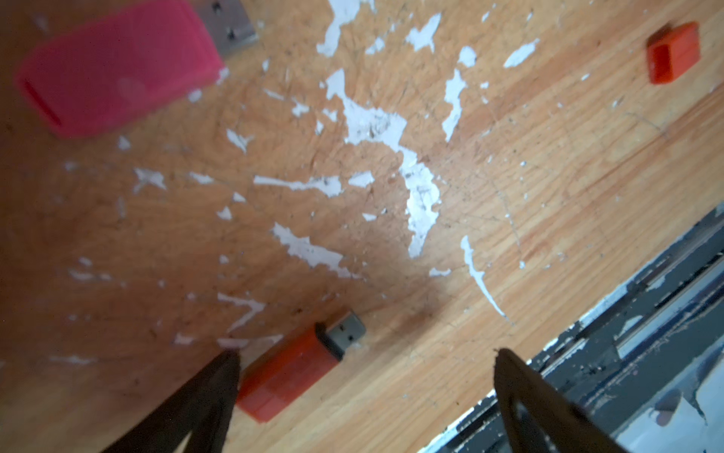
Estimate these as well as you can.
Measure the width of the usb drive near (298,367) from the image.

Around 1.8 centimeters across.

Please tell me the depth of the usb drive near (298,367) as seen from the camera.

9.8 centimeters.

